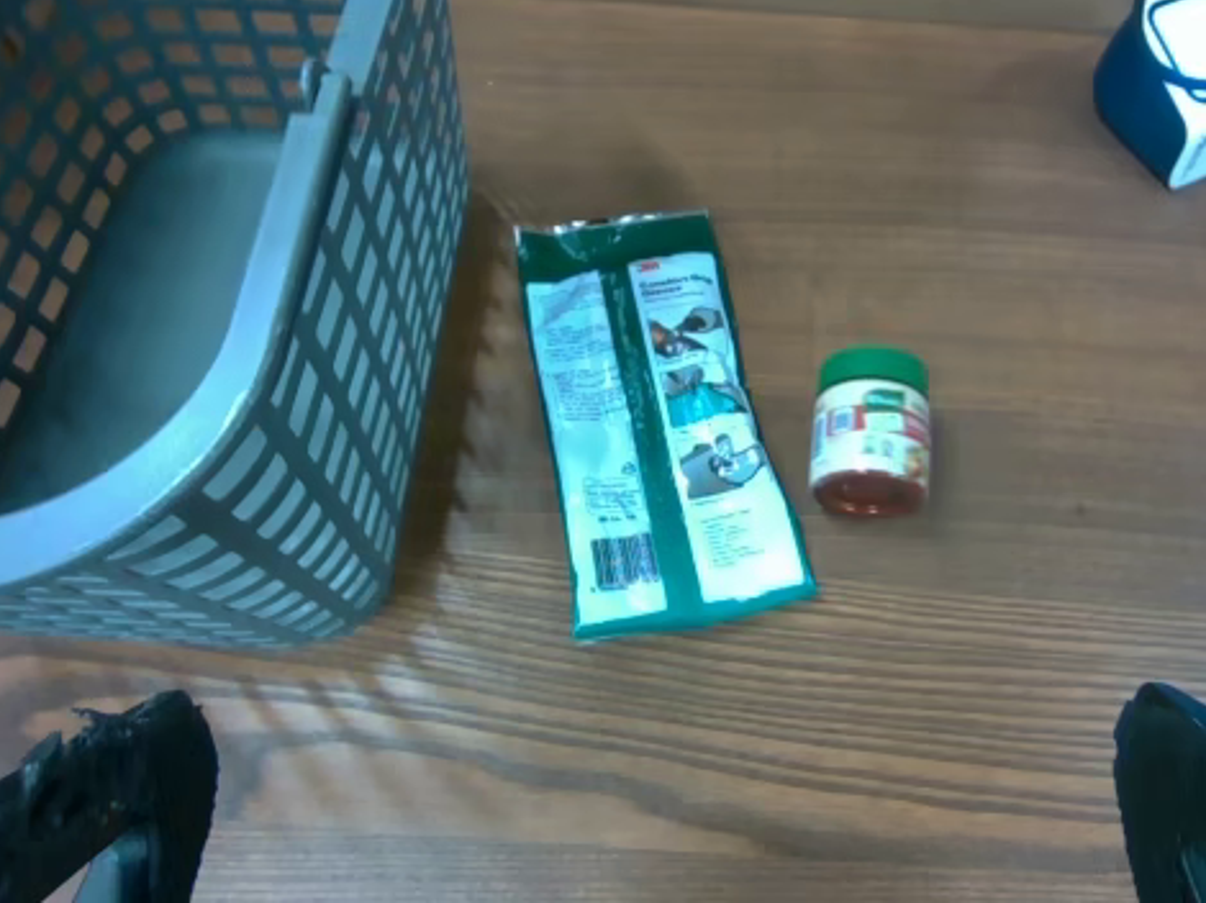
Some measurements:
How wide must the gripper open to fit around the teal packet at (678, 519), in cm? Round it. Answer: 12 cm
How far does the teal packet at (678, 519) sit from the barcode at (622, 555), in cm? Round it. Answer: 4 cm
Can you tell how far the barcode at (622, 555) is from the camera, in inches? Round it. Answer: 19 in
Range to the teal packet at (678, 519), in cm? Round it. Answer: 48 cm
